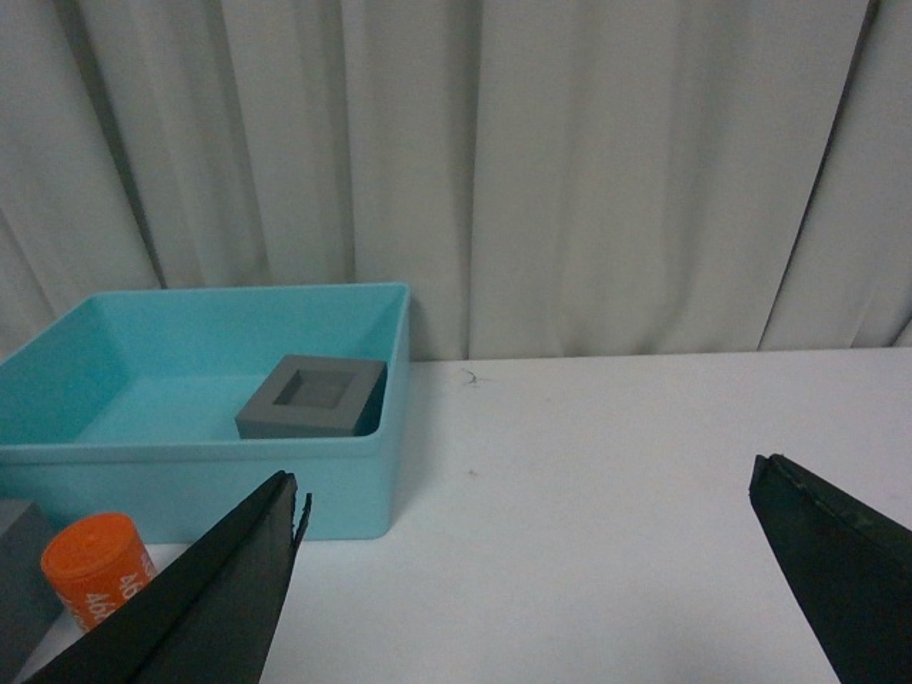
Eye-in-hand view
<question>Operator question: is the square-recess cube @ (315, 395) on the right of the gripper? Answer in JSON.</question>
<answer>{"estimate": false}</answer>
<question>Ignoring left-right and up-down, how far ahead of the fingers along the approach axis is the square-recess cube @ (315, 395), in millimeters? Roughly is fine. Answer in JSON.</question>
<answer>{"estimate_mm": 299}</answer>
